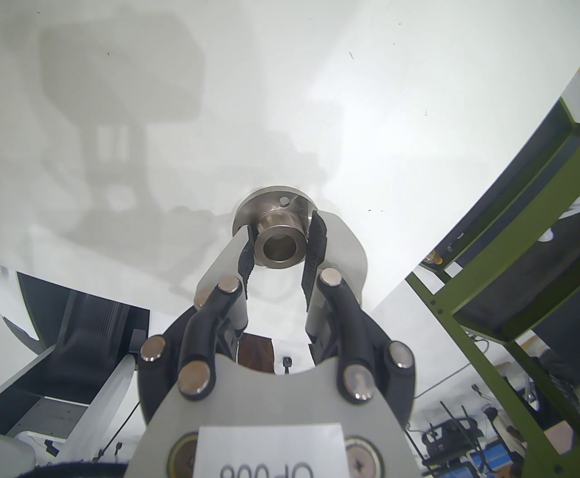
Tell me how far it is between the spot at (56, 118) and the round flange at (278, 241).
Close to 5.0 inches.

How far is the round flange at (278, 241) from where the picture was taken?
The depth is 4.8 inches.

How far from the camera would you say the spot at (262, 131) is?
4.4 inches or so.

